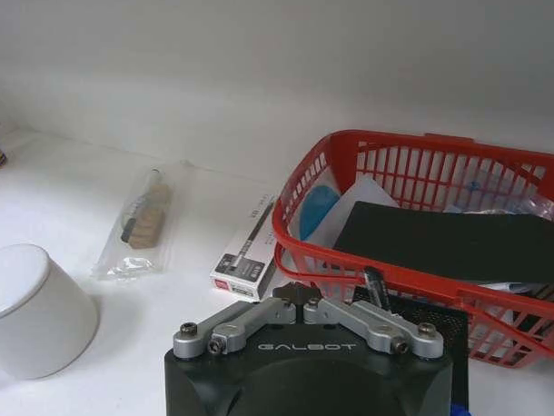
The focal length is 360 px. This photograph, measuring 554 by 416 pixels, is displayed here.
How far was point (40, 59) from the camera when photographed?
563mm

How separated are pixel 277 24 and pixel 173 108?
20.9 centimetres

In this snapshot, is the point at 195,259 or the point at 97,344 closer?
the point at 97,344

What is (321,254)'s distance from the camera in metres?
0.259

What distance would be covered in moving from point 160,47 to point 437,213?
0.377 m

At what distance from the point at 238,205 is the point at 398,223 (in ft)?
0.713

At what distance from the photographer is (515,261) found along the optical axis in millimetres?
271

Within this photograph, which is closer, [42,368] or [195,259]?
[42,368]

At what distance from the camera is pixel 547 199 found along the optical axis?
0.322 metres

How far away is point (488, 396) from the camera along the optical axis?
0.278m

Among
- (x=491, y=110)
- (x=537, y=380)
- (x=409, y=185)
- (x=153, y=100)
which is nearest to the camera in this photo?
(x=537, y=380)

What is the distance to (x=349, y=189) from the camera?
1.321 ft

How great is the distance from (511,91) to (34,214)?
606mm

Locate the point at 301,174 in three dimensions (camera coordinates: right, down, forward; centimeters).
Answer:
(2.4, -3.1, 33.8)

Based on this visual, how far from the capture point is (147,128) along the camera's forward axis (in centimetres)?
55.5

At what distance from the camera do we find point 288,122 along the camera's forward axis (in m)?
0.426

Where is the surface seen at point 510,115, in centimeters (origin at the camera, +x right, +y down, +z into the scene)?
(20.8, -8.2, 31.4)

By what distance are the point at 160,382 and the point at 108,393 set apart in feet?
0.151

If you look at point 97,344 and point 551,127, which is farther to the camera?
point 97,344

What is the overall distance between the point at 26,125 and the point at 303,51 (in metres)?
0.652

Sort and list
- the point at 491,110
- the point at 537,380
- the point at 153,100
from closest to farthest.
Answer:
1. the point at 537,380
2. the point at 491,110
3. the point at 153,100

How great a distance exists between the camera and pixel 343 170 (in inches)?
15.54

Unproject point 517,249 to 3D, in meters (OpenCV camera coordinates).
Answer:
(0.194, 0.033, 0.284)
